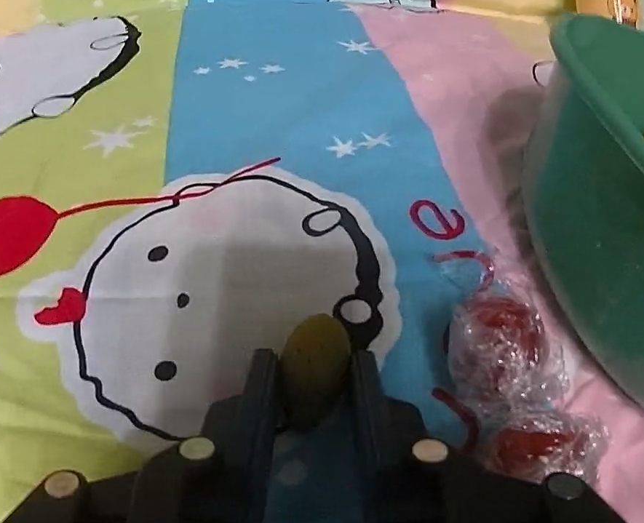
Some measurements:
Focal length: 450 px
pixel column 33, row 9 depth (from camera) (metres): 0.256
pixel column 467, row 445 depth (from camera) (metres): 0.116
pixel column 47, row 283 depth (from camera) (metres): 0.128
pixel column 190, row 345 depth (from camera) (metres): 0.124
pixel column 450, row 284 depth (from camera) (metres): 0.150
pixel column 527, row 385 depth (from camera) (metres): 0.102
